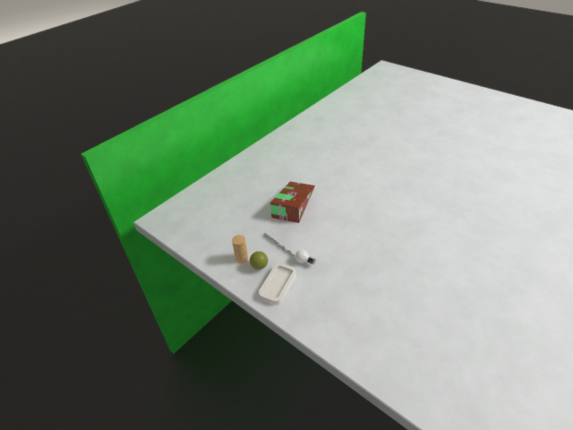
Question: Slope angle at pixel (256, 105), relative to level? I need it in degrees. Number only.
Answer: 90

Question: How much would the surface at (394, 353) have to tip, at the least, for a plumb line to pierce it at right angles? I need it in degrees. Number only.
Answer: 0

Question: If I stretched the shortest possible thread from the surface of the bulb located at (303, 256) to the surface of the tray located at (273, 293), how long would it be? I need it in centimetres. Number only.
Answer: 2

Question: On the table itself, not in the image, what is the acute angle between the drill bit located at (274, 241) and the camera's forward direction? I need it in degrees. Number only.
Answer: 43

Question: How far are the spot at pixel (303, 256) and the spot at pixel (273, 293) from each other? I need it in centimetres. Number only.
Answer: 10

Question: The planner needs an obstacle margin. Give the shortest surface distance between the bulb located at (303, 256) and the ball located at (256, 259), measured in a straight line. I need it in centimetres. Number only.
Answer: 6

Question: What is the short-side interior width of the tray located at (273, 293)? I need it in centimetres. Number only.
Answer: 4

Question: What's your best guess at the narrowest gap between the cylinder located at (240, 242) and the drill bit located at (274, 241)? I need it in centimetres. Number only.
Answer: 6

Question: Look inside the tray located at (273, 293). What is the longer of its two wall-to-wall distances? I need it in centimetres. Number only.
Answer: 8

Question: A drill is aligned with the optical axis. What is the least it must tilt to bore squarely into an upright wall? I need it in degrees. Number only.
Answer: 43

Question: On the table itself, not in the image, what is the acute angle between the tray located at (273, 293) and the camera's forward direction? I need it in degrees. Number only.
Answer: 27

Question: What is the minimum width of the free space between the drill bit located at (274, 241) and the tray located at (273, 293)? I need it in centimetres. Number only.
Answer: 4

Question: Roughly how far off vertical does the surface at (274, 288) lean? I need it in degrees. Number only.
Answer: 90

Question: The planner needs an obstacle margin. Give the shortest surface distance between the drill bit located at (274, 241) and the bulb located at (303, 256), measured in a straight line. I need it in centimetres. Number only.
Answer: 1

